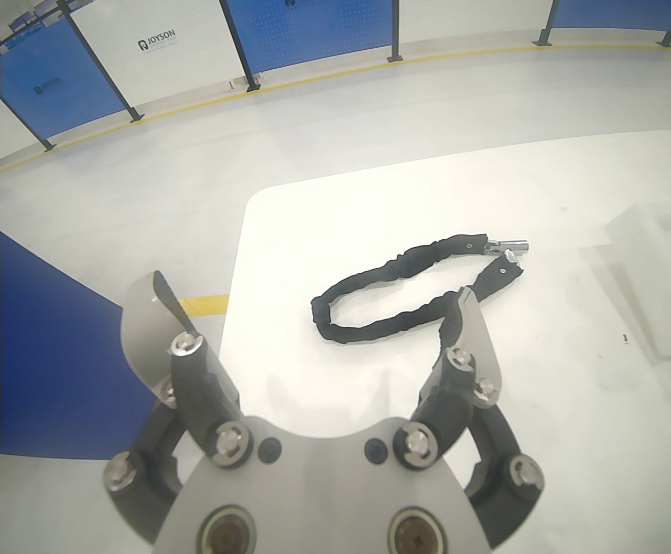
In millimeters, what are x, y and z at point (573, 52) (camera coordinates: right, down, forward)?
(2336, -2115, 2027)

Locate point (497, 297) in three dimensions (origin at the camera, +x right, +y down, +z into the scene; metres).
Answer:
(0.214, 0.026, 0.308)

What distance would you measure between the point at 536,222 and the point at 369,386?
1.126 feet

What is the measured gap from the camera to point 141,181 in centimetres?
190.2

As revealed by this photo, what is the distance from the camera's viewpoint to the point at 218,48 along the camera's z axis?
2261 mm

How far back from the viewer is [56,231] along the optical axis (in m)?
1.762

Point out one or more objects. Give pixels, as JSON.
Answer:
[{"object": "chain", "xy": [398, 319]}]

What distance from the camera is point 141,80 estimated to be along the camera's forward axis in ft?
7.939

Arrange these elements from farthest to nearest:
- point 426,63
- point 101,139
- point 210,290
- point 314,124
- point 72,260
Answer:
1. point 101,139
2. point 426,63
3. point 314,124
4. point 72,260
5. point 210,290

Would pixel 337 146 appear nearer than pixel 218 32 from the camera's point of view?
Yes

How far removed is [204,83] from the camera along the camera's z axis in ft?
8.244

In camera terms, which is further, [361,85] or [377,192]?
[361,85]

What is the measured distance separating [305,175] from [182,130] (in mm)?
1607

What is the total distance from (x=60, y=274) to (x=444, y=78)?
2.730 metres

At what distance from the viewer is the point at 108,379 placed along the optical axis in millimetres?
655

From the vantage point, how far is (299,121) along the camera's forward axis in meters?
1.991

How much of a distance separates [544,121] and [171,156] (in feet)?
9.101

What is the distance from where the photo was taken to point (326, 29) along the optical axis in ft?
7.131
